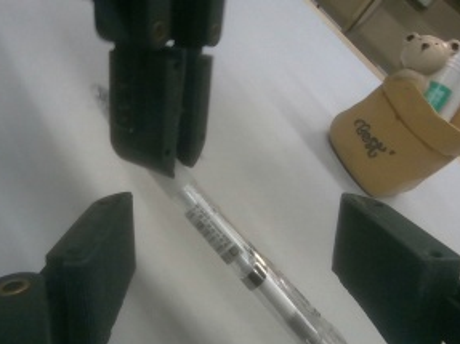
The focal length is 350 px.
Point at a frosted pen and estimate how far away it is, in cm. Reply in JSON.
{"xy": [263, 279], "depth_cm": 12.2}
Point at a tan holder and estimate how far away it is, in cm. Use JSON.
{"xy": [393, 140], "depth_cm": 24.5}
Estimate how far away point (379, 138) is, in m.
0.252
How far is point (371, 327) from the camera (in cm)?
19.7
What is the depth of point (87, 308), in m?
0.068
